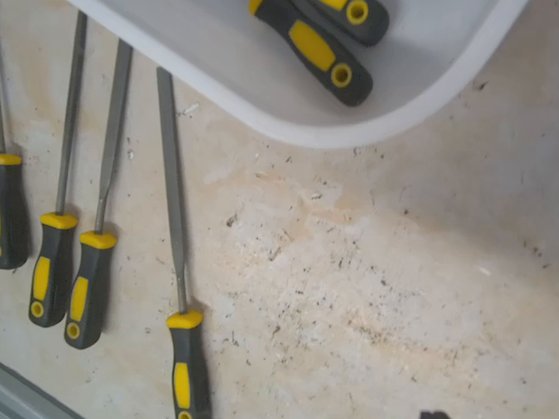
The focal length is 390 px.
From this vantage point, how far off is the spot at [125, 277]?
Answer: 23.2 cm
Figure out whether the spot at [311, 193] or the spot at [544, 61] is nearer the camera.
Answer: The spot at [544, 61]
At what distance from the camera does the spot at [346, 339] appear?
Answer: 18.6 cm
what depth is the spot at [379, 83] at
Answer: 14.8 cm
